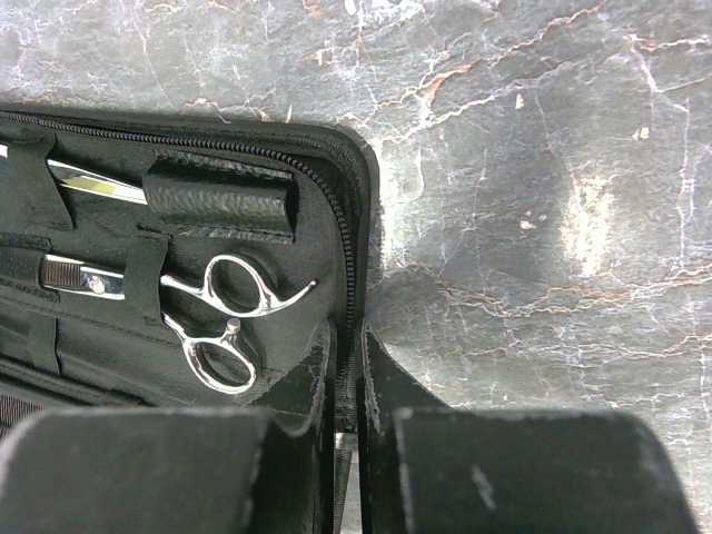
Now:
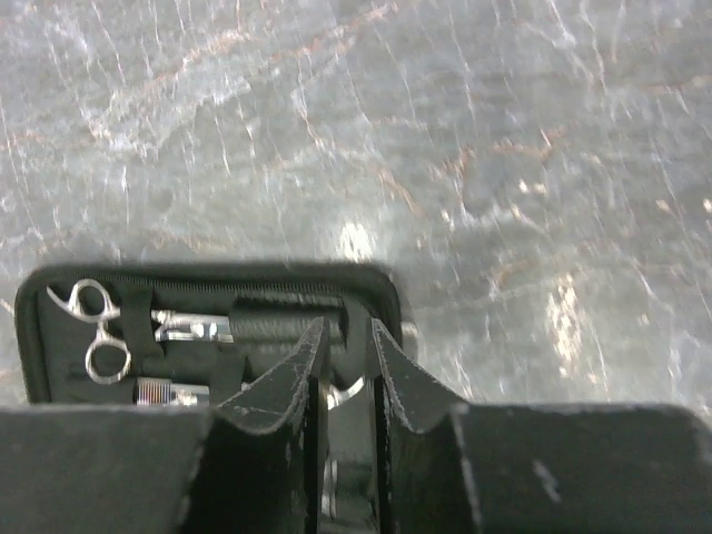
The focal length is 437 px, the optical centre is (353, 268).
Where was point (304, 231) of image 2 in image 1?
[177, 63]
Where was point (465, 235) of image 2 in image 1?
[380, 33]
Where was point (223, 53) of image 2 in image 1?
out of view
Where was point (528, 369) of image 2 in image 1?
[478, 227]
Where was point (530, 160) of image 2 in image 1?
out of view
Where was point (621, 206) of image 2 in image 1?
out of view
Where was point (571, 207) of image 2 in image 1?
out of view
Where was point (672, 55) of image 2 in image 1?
out of view
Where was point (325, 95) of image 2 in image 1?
out of view
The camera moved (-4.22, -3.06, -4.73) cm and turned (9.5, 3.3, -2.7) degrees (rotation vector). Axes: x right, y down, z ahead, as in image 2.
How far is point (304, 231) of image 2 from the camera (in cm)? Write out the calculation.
Match in image 1: (177, 63)
Lens distortion: small
Corrected for the turn = (177, 63) rotated by (-9.5, -3.3, 2.7) degrees = (167, 134)
Shift in x = 167 - 304 = -137 px
Pixels from centre = 167 - 353 = -186 px
Depth = (focal length · move right - pixels from centre · move ahead) / shift = (437 · (-4.22) - (-186) · (-4.73)) / (-137) = (-1844.14 - 879.78) / (-137) = -2723.92 / (-137) = 19.9 cm
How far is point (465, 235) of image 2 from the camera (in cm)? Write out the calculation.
Match in image 1: (380, 33)
Lens distortion: small
Corrected for the turn = (380, 33) rotated by (-9.5, -3.3, 2.7) degrees = (362, 121)
Shift in y = 121 - 235 = -114 px
Pixels from centre = 121 - 268 = -147 px
Depth = (focal length · move down - pixels from centre · move ahead) / shift = (437 · (-3.06) - (-147) · (-4.73)) / (-114) = (-1337.22 - 695.31) / (-114) = -2032.53 / (-114) = 17.8 cm
